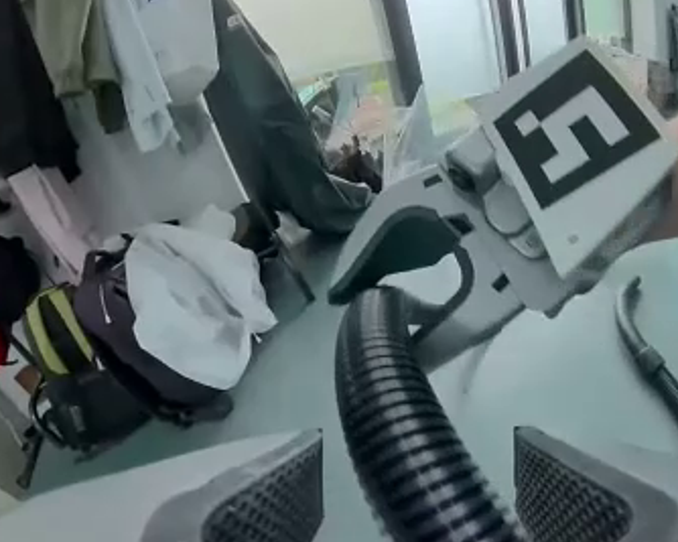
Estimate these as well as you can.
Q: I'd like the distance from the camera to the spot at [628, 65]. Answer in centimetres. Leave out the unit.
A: 150.0
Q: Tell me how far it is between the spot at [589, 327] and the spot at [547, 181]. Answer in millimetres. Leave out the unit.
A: 572
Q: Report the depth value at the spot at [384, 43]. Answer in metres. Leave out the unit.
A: 1.412
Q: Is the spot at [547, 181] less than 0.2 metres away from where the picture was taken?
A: Yep.
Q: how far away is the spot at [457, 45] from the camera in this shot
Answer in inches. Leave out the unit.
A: 59.3
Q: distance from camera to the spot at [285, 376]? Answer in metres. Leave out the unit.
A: 0.755
